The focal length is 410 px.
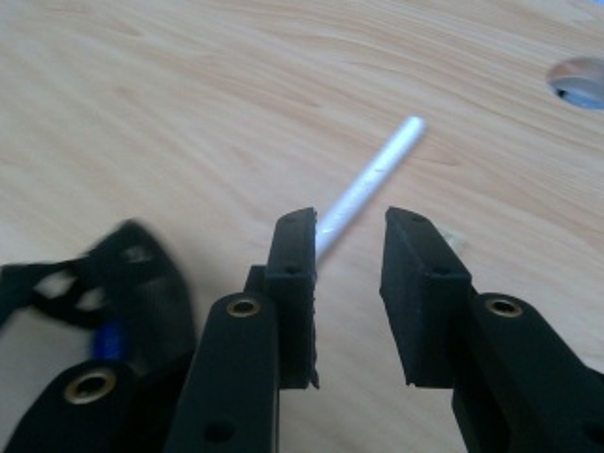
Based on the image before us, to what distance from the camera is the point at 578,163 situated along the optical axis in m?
0.228

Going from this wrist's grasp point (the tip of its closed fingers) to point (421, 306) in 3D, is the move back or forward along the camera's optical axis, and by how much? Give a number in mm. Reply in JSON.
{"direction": "back", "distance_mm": 37}

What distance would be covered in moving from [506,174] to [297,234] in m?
0.182

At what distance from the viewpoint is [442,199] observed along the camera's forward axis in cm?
22.6

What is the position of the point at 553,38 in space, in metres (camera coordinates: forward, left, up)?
(0.282, -0.177, 0.132)

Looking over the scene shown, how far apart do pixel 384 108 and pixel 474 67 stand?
73mm

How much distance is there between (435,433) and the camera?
169 millimetres

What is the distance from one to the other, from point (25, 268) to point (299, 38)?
0.804 feet

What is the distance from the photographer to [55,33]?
0.356m

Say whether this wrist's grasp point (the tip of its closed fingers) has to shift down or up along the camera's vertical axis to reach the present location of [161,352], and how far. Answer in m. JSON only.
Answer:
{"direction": "down", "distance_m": 0.030}

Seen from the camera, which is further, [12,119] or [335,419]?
[12,119]

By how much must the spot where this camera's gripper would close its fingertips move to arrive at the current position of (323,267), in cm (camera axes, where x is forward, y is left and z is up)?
(10.1, -0.1, -1.5)

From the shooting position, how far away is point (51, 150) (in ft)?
0.925

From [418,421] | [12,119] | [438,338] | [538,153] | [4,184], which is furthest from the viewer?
[12,119]

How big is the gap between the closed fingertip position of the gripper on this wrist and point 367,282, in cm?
9.9

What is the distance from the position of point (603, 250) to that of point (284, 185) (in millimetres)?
170

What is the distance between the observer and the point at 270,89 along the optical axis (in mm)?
288

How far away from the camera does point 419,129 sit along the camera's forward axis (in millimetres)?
244

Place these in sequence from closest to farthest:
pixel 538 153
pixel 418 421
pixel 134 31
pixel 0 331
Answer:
pixel 0 331 → pixel 418 421 → pixel 538 153 → pixel 134 31

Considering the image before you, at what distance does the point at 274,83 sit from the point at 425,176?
0.128m

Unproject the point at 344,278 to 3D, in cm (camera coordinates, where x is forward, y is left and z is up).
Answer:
(20.9, -2.2, -2.6)

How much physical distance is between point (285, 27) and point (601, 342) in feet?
0.958

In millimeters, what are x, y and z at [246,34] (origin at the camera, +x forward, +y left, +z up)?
(323, 44, 151)

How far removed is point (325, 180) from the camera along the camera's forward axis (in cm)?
24.2

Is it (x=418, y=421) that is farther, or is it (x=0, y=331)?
(x=418, y=421)

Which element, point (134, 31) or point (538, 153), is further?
point (134, 31)

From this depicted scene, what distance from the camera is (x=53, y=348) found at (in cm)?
19.5
